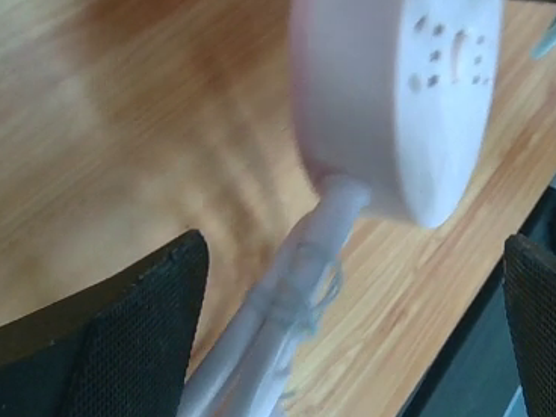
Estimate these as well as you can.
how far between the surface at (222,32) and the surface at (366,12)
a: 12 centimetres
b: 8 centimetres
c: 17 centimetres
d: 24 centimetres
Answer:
b
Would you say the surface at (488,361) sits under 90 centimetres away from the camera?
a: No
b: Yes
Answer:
b
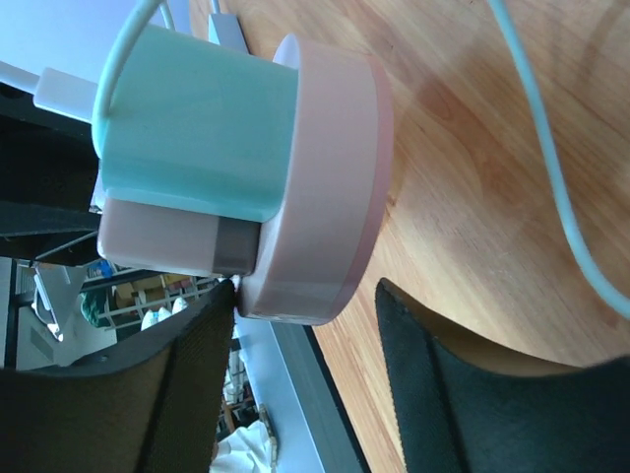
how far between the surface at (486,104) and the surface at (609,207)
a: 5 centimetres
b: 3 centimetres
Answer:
a
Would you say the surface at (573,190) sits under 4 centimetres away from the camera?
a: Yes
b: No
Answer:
b
